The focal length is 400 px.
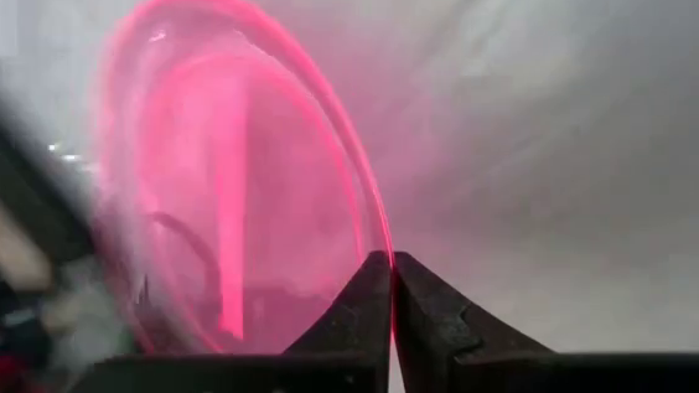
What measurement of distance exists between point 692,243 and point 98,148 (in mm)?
224

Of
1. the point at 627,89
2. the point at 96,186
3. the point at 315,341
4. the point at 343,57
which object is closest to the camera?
the point at 315,341

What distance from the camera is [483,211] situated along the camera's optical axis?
0.350 ft

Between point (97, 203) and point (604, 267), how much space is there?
225mm

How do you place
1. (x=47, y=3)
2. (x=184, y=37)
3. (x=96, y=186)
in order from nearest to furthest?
(x=184, y=37) → (x=47, y=3) → (x=96, y=186)

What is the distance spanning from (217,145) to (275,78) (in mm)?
39

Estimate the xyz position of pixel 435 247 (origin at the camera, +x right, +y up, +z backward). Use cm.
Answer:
(2.5, -1.5, -11.8)

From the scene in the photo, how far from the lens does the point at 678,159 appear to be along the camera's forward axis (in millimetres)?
81

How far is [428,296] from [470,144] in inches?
1.77

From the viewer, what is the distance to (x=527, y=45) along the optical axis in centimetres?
8.8

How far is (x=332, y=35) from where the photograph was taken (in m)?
0.11

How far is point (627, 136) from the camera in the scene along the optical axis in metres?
0.08

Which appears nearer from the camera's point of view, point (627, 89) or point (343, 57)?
point (627, 89)

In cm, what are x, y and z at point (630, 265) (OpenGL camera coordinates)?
(6.7, -1.6, -9.3)

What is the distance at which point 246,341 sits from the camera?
175 millimetres

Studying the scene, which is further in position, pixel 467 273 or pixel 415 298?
pixel 467 273

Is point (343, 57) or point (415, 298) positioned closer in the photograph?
point (415, 298)

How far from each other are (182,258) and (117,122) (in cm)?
6.6

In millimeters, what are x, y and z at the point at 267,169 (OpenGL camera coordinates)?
(-29, 10, -141)

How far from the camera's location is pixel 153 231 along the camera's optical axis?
0.616 feet

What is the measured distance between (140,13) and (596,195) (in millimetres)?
157

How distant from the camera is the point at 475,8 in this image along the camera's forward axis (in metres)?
0.09

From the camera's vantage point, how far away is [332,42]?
11.1 centimetres
